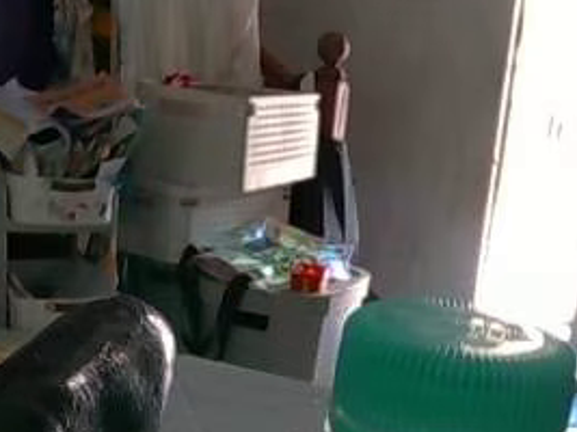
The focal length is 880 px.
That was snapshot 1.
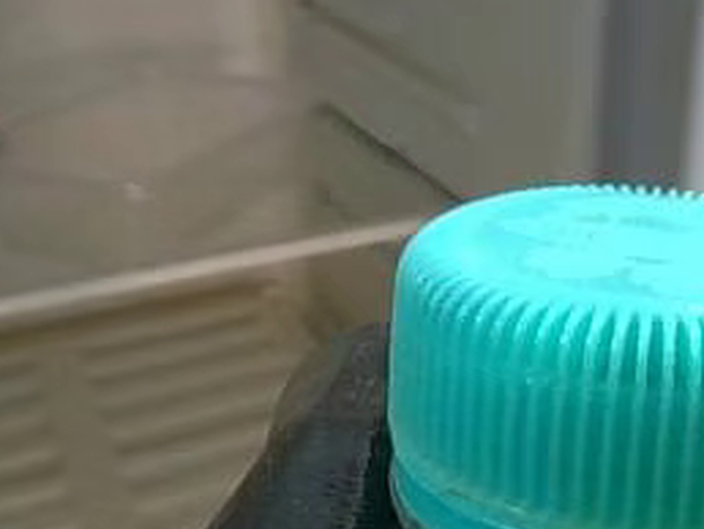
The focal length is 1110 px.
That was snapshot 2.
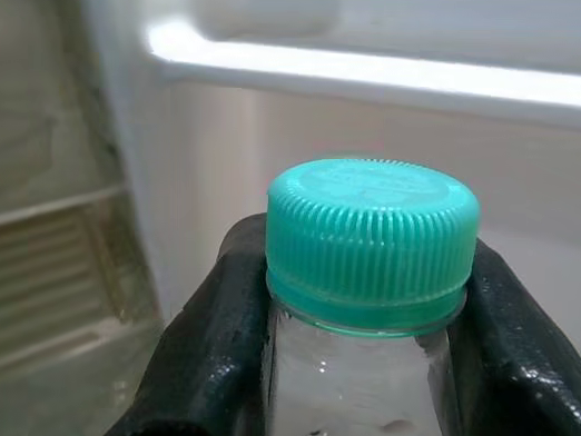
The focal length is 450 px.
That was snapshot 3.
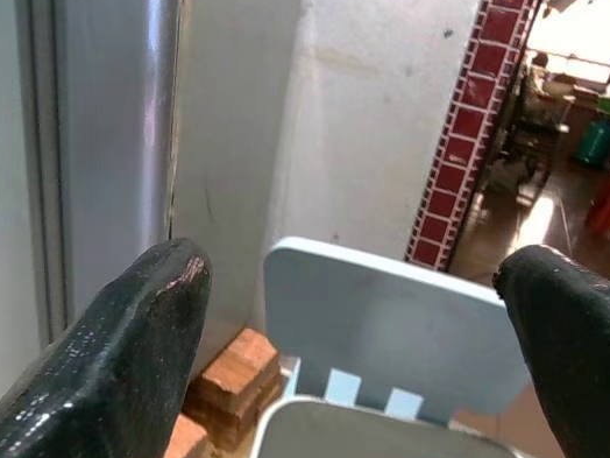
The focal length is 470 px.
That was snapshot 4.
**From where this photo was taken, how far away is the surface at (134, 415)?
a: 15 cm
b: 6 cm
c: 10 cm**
b

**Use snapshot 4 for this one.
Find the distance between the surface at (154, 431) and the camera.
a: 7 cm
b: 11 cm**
a

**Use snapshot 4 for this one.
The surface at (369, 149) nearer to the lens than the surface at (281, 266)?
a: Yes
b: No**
b

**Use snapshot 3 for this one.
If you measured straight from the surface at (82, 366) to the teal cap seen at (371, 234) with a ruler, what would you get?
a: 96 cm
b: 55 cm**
b

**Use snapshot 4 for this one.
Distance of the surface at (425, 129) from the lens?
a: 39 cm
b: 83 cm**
b

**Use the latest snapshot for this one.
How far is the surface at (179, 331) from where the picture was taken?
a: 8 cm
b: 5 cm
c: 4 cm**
a

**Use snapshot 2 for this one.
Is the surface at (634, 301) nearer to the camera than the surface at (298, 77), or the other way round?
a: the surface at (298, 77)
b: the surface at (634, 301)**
b

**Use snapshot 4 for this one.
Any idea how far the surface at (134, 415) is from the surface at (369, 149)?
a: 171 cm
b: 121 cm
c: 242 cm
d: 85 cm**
d

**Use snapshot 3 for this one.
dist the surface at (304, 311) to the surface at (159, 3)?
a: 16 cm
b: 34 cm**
a

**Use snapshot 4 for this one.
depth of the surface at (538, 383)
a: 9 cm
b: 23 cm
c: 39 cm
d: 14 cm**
a

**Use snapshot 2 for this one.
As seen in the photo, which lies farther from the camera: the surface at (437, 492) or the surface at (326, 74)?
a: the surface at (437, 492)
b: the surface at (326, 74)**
b

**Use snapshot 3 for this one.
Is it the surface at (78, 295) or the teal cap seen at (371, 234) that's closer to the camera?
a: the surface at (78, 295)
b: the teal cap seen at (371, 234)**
b

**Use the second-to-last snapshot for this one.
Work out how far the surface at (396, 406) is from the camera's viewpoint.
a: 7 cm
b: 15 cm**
a

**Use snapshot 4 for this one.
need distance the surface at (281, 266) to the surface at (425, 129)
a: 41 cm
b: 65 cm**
a

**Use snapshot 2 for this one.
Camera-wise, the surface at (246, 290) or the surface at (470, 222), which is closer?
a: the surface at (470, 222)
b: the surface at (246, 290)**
a

